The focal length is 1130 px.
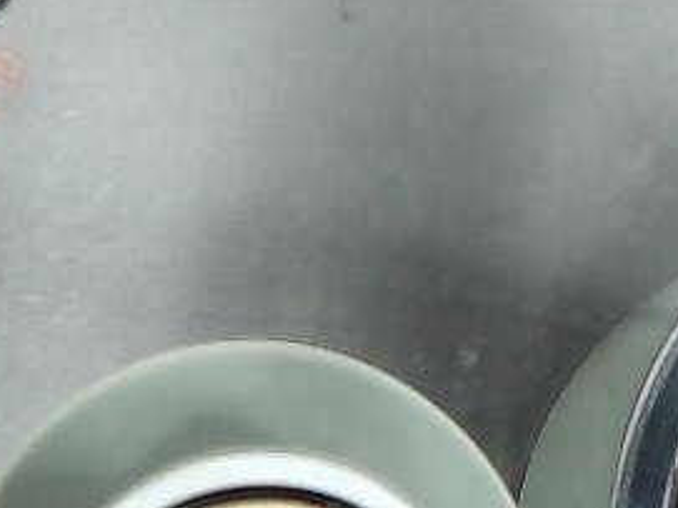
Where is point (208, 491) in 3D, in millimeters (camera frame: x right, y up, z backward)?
(-12, -22, -104)

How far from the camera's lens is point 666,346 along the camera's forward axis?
0.29m

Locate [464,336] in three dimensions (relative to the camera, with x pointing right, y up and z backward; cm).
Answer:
(4.8, -3.2, -43.5)

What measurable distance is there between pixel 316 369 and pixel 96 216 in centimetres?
33.7

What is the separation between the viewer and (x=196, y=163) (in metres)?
0.46

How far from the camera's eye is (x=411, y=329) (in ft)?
1.43

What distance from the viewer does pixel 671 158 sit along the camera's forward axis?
1.503ft

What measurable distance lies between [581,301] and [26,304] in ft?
0.70

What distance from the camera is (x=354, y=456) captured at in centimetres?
12.5

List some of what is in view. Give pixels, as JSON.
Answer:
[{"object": "glass lid", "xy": [198, 163]}]

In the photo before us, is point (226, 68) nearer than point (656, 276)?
No

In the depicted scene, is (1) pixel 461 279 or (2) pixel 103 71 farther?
(2) pixel 103 71

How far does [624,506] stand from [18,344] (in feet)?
0.83

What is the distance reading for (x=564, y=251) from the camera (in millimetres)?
446

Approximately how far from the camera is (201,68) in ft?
1.55

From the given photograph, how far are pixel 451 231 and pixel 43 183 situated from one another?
163 millimetres

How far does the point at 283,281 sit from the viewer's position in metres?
0.44
